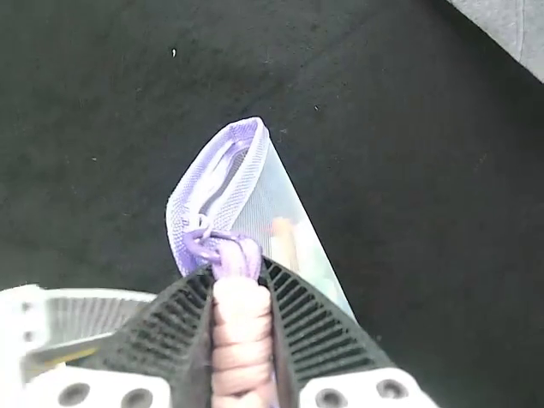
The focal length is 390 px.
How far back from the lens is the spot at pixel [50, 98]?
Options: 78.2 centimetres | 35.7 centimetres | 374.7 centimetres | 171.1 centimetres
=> 35.7 centimetres
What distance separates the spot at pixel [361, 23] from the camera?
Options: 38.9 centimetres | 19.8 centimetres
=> 38.9 centimetres
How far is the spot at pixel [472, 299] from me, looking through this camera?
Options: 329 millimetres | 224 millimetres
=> 329 millimetres
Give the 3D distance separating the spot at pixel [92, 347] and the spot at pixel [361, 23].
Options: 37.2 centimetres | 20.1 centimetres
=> 37.2 centimetres
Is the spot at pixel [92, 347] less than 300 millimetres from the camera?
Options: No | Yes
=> Yes
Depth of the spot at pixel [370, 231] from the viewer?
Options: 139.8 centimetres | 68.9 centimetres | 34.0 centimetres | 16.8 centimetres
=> 34.0 centimetres
